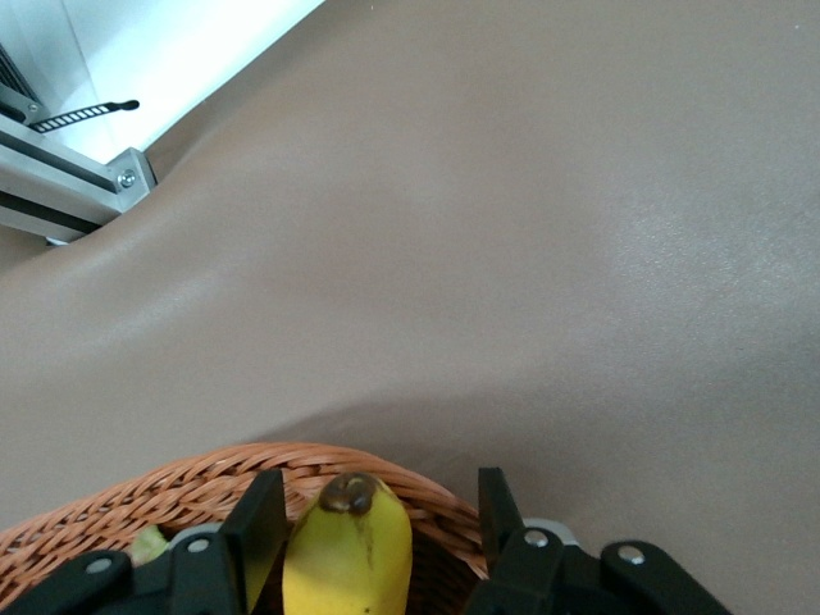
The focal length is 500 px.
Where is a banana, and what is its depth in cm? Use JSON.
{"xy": [349, 556], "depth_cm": 12.7}
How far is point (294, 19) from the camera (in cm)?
29.4
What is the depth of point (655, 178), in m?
0.222
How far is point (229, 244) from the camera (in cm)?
27.7
